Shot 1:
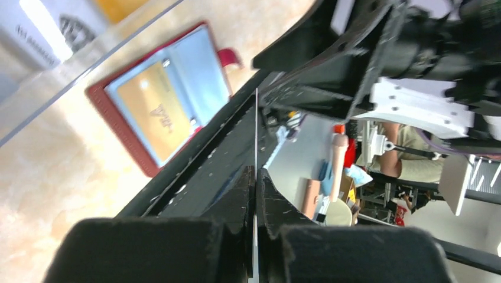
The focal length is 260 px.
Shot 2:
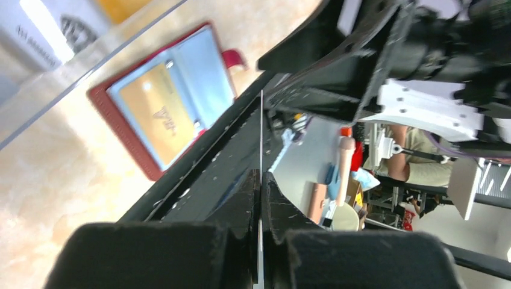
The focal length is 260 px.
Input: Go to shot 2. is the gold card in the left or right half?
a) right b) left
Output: b)
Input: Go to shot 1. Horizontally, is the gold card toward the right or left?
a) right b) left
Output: b)
